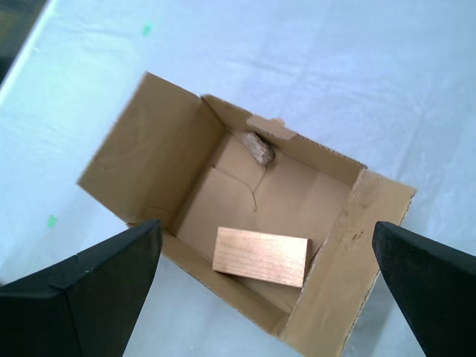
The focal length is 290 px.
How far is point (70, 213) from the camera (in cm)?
54.6
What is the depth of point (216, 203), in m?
0.456
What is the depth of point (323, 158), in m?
0.361
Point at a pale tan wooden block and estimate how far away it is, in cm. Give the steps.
Position in the image: (275, 258)
Endpoints: (215, 250), (306, 263)
Span in pixels = √((306 - 215)² + (263 - 250)²) = 92 px
Real span ≈ 12.6 cm
Depth = focal length · real span / span in pixels = 290 · 12.6 / 92 = 39.7 cm
